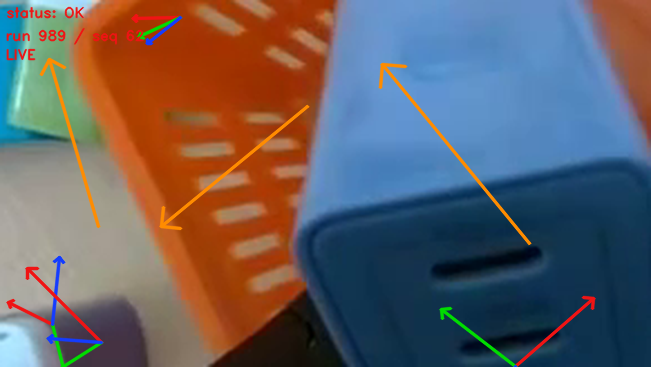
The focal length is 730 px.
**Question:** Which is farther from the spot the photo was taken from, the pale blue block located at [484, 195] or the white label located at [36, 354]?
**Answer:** The white label is deeper.

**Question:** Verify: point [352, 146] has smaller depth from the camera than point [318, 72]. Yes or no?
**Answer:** Yes.

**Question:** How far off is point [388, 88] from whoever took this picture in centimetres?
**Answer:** Point [388, 88] sits about 7.0 centimetres away.

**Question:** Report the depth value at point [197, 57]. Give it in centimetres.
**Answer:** Estimated at 14.1 centimetres.

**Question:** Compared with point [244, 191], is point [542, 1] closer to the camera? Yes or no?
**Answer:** Yes.

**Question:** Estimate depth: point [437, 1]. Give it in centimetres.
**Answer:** 8.1 centimetres or so.

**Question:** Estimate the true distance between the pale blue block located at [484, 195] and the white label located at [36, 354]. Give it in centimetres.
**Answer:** About 13.8 centimetres, straight-line.

